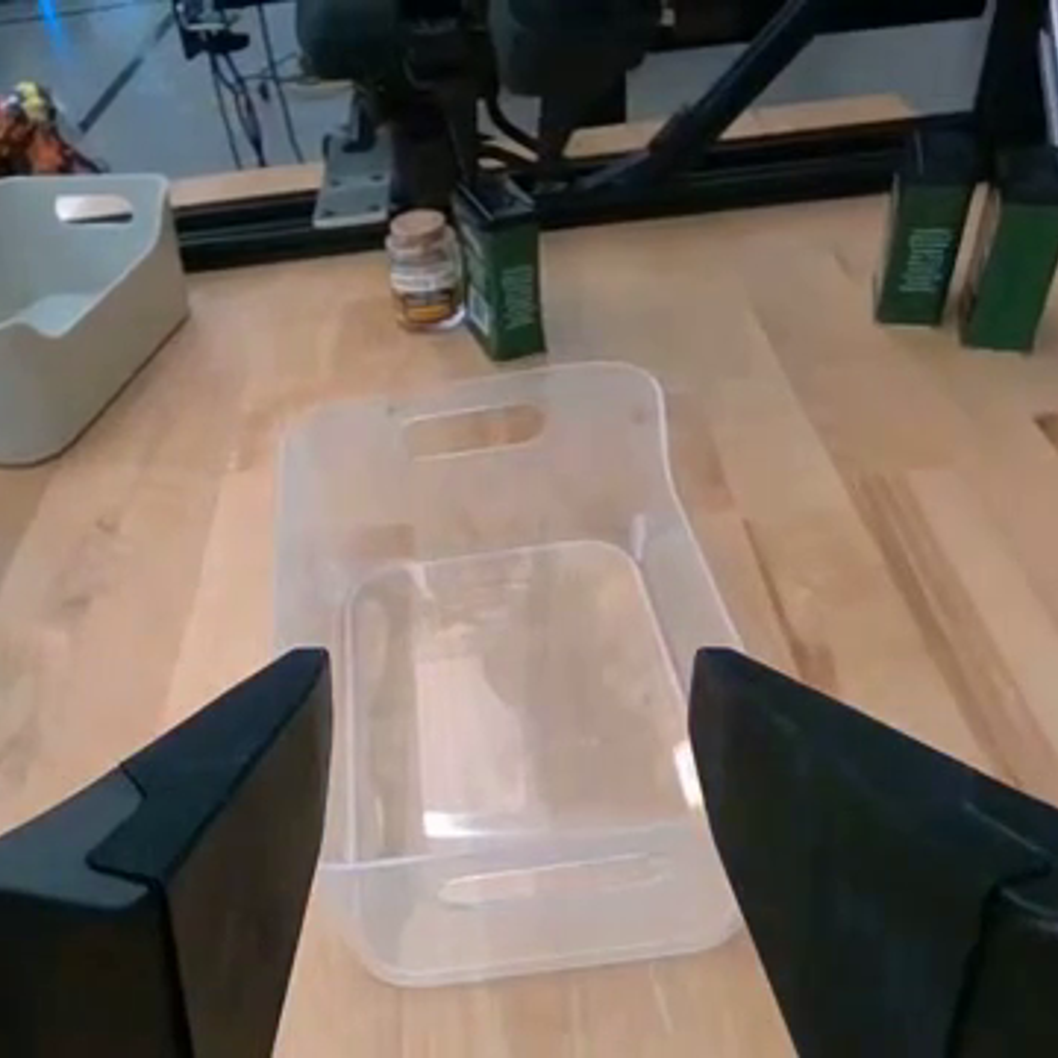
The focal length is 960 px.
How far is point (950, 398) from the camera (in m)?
0.446
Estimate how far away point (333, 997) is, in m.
0.274
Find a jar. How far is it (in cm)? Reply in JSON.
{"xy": [424, 251], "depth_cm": 52.7}
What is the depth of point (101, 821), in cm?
6.5
